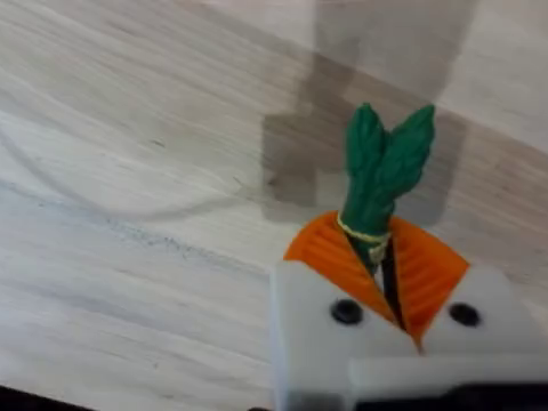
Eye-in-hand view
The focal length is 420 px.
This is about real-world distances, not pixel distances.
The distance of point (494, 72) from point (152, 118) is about 0.18 m.
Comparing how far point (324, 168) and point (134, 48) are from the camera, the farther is point (324, 168).
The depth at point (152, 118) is 0.22 m.
